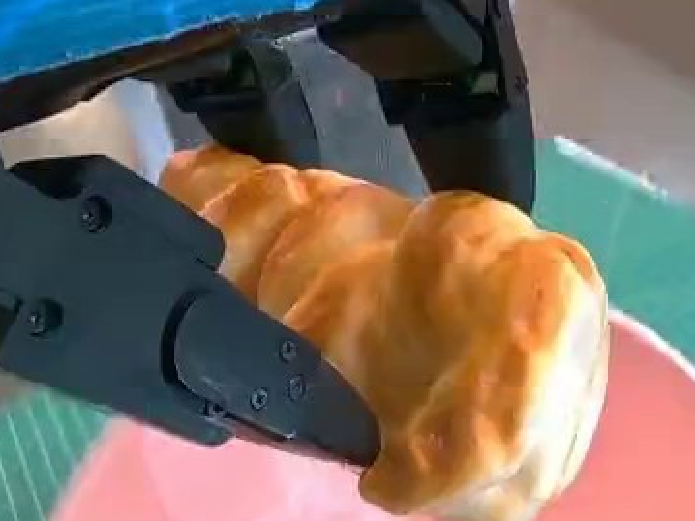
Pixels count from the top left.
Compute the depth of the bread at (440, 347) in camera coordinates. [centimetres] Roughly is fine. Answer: The depth is 12 centimetres.
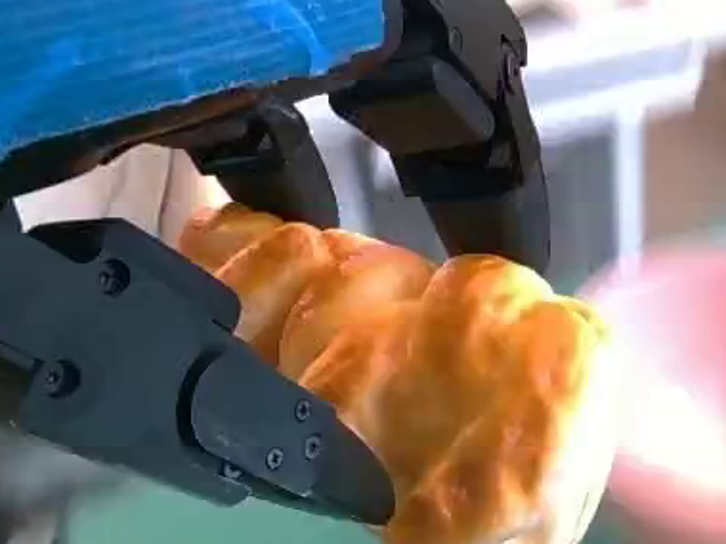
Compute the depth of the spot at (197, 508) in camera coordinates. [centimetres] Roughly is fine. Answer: The depth is 42 centimetres.
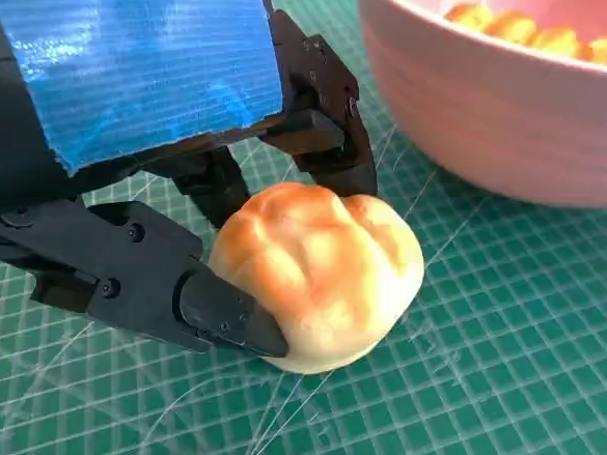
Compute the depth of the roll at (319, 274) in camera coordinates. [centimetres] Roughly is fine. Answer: The depth is 13 centimetres.
